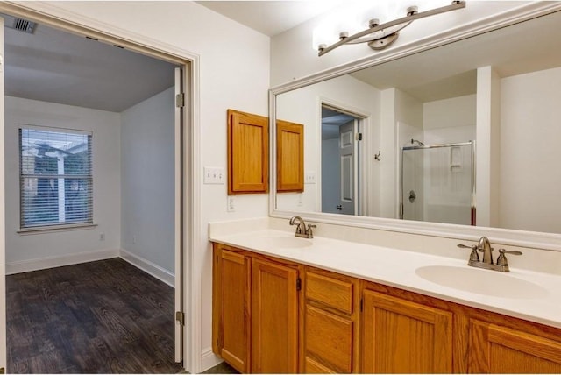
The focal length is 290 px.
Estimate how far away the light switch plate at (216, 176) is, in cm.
201.2
